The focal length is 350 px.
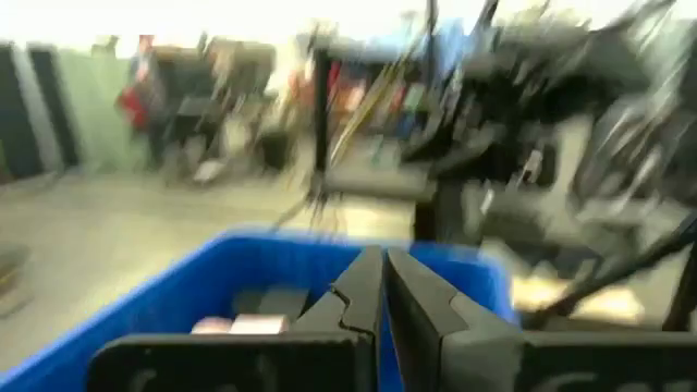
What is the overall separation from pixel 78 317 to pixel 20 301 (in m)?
0.504

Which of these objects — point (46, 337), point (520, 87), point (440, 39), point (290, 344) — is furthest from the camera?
point (46, 337)

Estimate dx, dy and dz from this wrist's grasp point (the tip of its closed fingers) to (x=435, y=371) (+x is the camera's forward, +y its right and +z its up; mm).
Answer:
(-48, 4, -11)

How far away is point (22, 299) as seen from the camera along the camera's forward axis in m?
2.123

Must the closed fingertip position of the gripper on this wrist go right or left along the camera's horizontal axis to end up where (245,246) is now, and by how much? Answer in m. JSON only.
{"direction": "left", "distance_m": 0.191}

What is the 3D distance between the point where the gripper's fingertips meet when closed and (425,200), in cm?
77.2

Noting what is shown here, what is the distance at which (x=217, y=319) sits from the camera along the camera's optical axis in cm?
53.7

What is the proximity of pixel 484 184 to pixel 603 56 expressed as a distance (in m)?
0.154

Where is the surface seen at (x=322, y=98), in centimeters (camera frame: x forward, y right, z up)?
(97.4, -8.0, 27.6)

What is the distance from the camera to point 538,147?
326mm

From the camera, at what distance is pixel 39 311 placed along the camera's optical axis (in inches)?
79.59

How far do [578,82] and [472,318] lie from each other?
35.5 centimetres

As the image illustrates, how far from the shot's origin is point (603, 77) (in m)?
0.315

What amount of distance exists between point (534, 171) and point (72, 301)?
8.697 ft

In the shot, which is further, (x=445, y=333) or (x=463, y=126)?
(x=463, y=126)

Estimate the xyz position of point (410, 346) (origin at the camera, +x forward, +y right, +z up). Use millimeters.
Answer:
(77, 13, -32)

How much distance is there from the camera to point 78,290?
2213 millimetres

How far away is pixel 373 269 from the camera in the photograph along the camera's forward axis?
0.086 m

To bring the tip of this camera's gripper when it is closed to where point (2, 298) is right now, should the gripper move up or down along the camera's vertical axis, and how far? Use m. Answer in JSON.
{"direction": "down", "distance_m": 0.594}

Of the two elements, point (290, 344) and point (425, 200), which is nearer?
point (290, 344)

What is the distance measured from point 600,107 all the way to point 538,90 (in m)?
0.057

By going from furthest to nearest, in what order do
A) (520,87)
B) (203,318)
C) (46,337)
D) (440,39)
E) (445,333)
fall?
1. (46,337)
2. (440,39)
3. (203,318)
4. (520,87)
5. (445,333)

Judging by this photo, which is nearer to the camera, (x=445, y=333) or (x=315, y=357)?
(x=315, y=357)

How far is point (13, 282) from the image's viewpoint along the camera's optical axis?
7.531 feet

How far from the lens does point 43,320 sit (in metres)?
1.950

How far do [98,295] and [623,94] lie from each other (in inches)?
105.58

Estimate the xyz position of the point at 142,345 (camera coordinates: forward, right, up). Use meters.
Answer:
(0.035, -0.021, -0.015)
